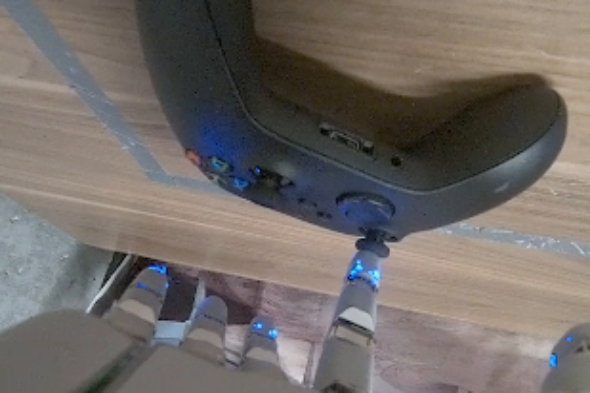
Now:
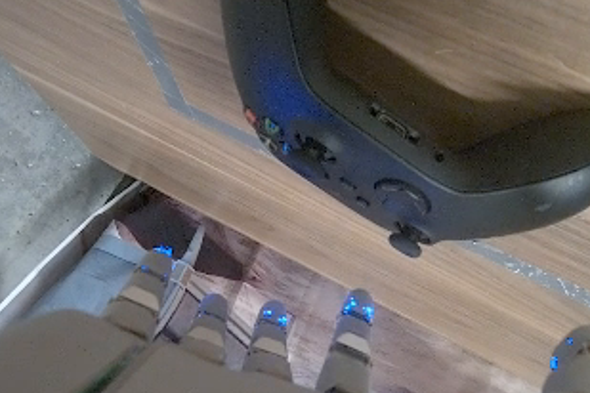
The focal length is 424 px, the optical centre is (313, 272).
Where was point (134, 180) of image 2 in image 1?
[124, 255]
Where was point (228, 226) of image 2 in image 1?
[226, 273]
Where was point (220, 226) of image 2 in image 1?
[219, 275]
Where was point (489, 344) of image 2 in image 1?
[511, 316]
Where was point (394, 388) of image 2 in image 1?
[429, 385]
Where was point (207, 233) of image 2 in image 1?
[208, 286]
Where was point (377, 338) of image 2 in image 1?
[397, 340]
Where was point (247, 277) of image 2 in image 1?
[257, 317]
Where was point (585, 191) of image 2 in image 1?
moved
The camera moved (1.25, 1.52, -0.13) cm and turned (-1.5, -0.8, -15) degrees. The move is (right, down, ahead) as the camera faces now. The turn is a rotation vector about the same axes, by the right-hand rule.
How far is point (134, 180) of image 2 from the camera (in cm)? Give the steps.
Same point in image 1: (124, 255)
Lens distortion: small, but non-square pixels can throw off triangulation
Estimated depth: about 58.9 cm
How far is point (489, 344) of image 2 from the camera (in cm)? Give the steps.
Same point in image 1: (511, 316)
Lens distortion: small
Corrected for the turn = (511, 316) rotated by (1.5, 0.8, 15) degrees = (501, 356)
Shift in x = 501 - 489 = 12 px
Pixels from centre = 501 - 313 = 188 px
Depth = (focal length * move right - pixels from centre * move ahead) / shift = (424 * 1.25 - 188 * (-0.13)) / 12 = (530 - (-24.44)) / 12 = 554.44 / 12 = 46.2 cm
